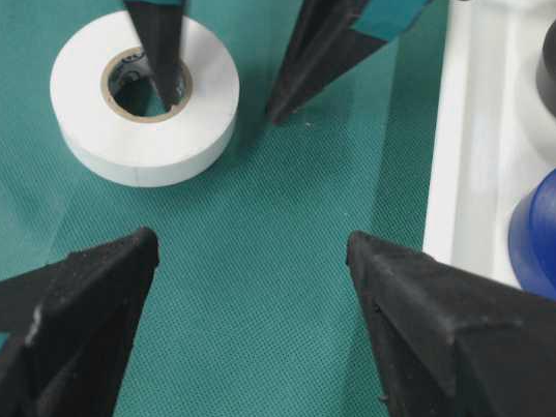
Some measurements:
Operator: Depth reading at point <64, 303>?
[A] 203 millimeters
[B] 48 millimeters
[C] 99 millimeters
[D] 24 millimeters
Robot: C
Operator: Find the distance between point <84, 161> and the camera.
[A] 272 millimeters
[B] 173 millimeters
Robot: A
Operator: how far apart point <84, 161> and the white tape at <145, 98>
[A] 41 millimeters
[B] 64 millimeters
[C] 17 millimeters
[D] 26 millimeters
Robot: A
Operator: the depth at the white tape at <145, 98>?
[A] 161 millimeters
[B] 533 millimeters
[C] 293 millimeters
[D] 88 millimeters
Robot: C
Operator: Which has the larger depth value, point <519, 300> or point <502, 128>?
[A] point <519, 300>
[B] point <502, 128>
Robot: B
Operator: Guess how far point <342, 180> is from the lens.
[A] 152 millimeters
[B] 289 millimeters
Robot: B
